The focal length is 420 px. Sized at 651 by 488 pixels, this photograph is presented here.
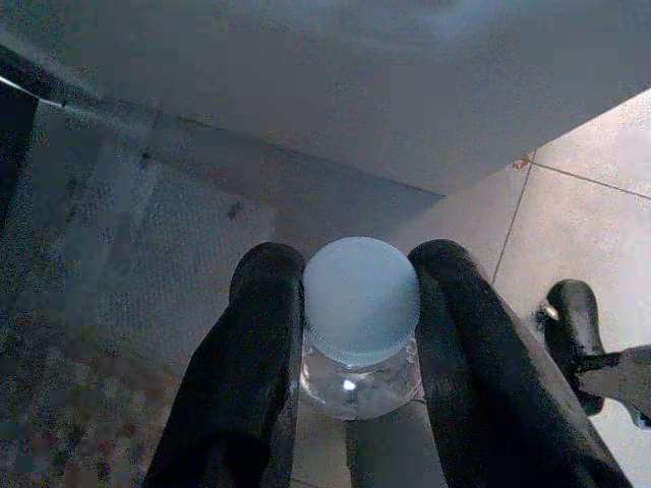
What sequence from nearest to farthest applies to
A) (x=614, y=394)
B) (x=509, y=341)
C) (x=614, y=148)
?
(x=509, y=341), (x=614, y=394), (x=614, y=148)

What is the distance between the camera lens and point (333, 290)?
8.8 centimetres

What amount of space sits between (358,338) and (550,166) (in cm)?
64.2

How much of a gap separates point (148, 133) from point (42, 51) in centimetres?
18.9

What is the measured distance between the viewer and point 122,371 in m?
0.65

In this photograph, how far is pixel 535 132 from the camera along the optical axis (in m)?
0.29

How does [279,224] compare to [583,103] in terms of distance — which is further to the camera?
[279,224]

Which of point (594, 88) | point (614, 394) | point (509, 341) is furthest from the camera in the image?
point (614, 394)

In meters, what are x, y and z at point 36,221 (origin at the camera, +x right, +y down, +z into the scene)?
(-0.479, -0.034, 0.672)

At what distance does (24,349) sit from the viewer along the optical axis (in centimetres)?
66.7

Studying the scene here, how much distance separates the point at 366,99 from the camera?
319 mm

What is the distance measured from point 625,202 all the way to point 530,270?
173 mm

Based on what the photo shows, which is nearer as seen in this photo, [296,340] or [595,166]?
[296,340]

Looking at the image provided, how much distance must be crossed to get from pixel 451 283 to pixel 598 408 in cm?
62.3

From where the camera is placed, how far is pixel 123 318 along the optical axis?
65.7cm

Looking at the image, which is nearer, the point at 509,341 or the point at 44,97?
the point at 509,341

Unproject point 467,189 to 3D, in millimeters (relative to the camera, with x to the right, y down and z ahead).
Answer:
(209, -80, 626)

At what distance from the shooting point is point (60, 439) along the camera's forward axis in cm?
65.8

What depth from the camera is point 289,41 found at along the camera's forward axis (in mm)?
258

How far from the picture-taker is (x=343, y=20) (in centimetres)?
21.7

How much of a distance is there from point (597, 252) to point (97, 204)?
781mm

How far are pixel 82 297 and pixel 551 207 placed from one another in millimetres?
745

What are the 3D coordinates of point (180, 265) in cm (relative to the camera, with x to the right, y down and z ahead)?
(-23.5, 3.7, 65.3)
